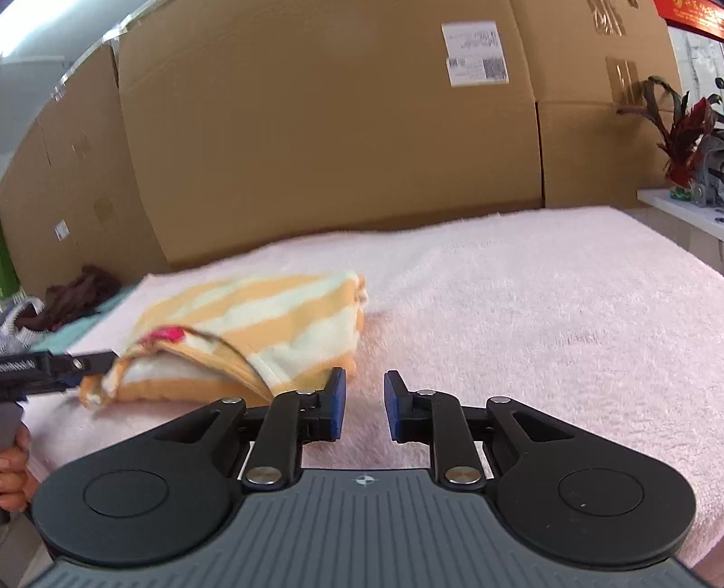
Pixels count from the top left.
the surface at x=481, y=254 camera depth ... 12.3 inches
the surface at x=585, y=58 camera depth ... 12.1 inches
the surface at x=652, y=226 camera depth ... 15.2 inches
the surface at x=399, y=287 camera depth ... 11.4 inches
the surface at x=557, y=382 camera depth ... 5.6 inches
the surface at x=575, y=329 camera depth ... 6.8 inches
